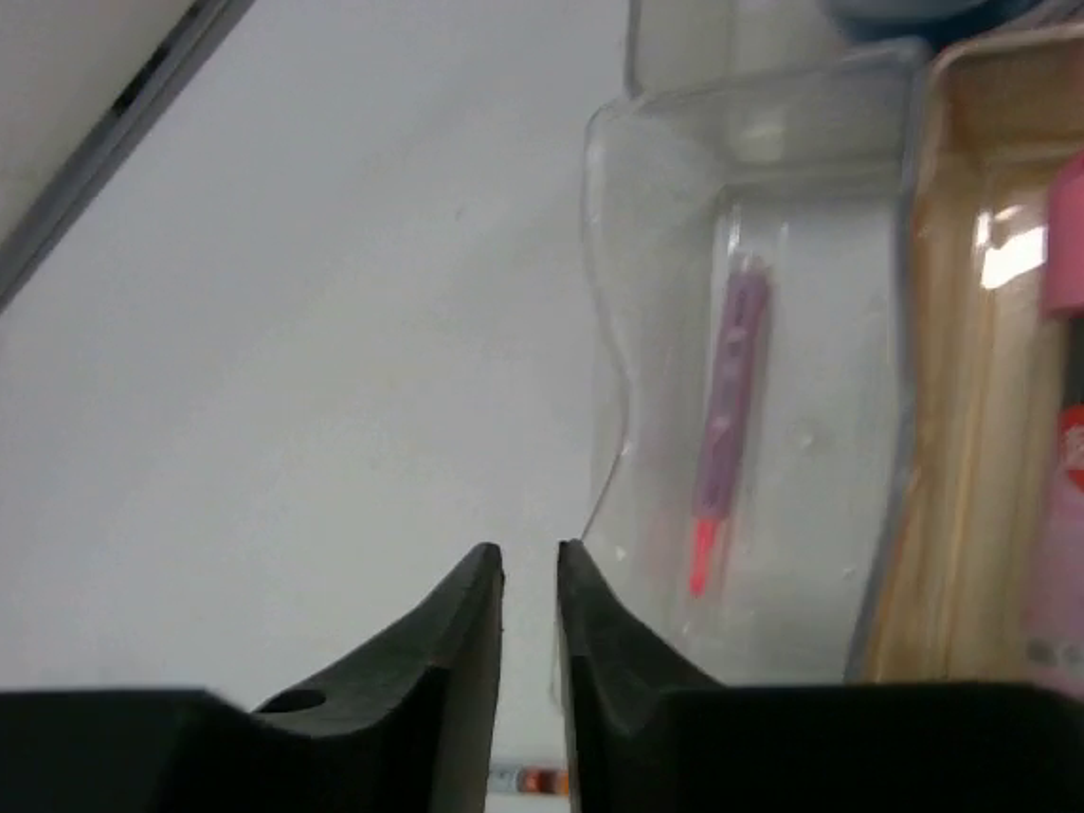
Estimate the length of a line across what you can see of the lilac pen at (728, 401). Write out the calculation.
Physical size ≈ 10.9 cm
Edge pixels: (696, 596), (753, 256)
Size in pixels = √((753 − 696)² + (596 − 256)²) = 345 px
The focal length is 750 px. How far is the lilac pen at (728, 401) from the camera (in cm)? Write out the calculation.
Depth = focal length × physical size ÷ size in pixels = 750 × 10.9 ÷ 345 = 23.7 cm
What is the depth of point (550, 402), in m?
0.275
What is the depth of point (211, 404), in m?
0.402
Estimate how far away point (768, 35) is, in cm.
22.2
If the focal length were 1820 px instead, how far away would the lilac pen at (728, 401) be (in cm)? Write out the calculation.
Depth = focal length × physical size ÷ size in pixels = 1820 × 10.9 ÷ 345 = 57.5 cm
